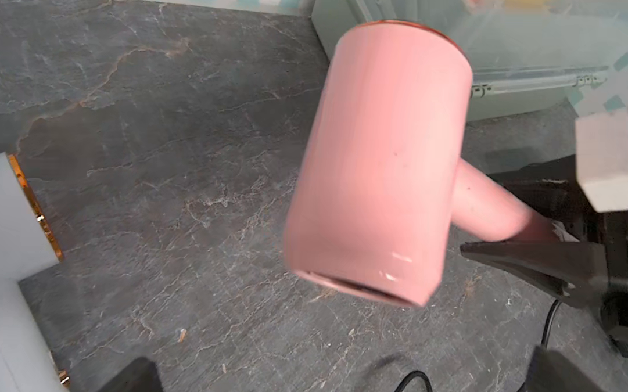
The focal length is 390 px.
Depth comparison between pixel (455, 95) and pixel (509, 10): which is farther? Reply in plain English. In this photo, of pixel (455, 95) and pixel (509, 10), the more distant one is pixel (509, 10).
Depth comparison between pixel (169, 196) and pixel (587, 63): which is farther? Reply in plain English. In this photo, of pixel (169, 196) and pixel (587, 63), the more distant one is pixel (587, 63).
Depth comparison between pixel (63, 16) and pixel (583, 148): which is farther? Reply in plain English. In this photo, of pixel (63, 16) and pixel (583, 148), the more distant one is pixel (63, 16).
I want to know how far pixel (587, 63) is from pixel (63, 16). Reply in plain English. The direct distance between pixel (587, 63) and pixel (63, 16) works out to 25 inches.
